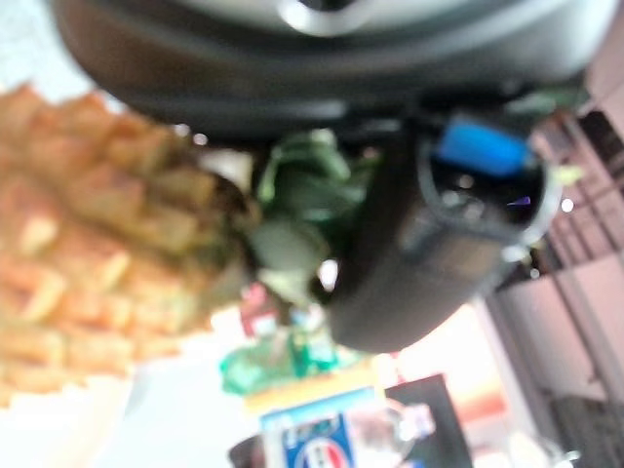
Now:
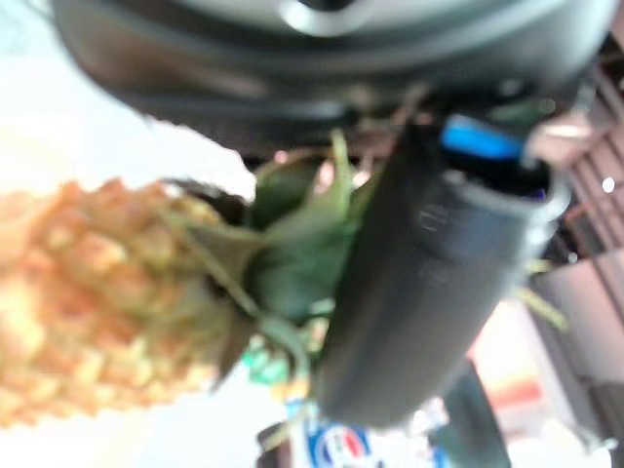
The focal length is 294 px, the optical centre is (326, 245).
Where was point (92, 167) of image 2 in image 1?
hidden
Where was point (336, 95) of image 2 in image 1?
moved
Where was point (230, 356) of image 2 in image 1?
moved
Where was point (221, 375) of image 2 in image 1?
moved
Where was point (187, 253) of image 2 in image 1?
moved
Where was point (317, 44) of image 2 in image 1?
on the gripper
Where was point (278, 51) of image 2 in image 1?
on the gripper
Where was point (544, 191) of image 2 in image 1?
on the gripper
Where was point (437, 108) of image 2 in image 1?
on the gripper
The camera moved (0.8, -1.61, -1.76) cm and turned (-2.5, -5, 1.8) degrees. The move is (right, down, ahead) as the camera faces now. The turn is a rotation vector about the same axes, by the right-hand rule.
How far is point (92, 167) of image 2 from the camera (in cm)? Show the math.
Match in image 1: hidden, so can't triangulate
Depth by eye ≈ 25.2 cm
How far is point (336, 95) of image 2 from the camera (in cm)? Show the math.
Match in image 1: it moved, so can't triangulate
Depth by eye ≈ 5.0 cm
